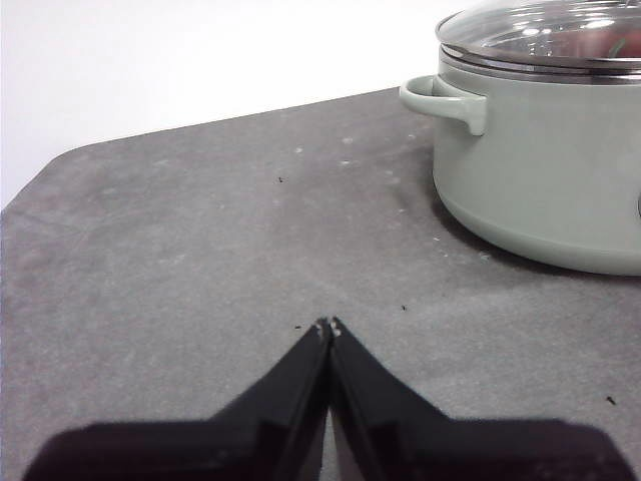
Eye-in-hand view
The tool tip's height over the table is 0.116m.
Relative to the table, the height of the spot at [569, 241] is 0.038m.
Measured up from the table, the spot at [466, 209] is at 0.038m.
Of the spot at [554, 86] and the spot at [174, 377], the spot at [174, 377] is lower.
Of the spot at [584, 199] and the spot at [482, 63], the spot at [482, 63] is higher.
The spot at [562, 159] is 0.091m above the table.
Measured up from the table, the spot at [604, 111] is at 0.119m.
